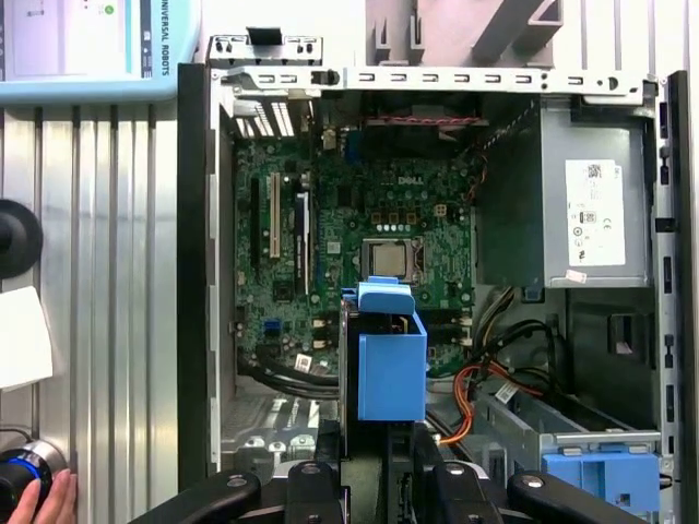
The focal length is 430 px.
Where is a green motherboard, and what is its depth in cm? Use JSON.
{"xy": [329, 218], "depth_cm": 44.9}
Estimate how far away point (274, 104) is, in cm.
35.6
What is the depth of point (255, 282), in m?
0.443
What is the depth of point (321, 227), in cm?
44.8
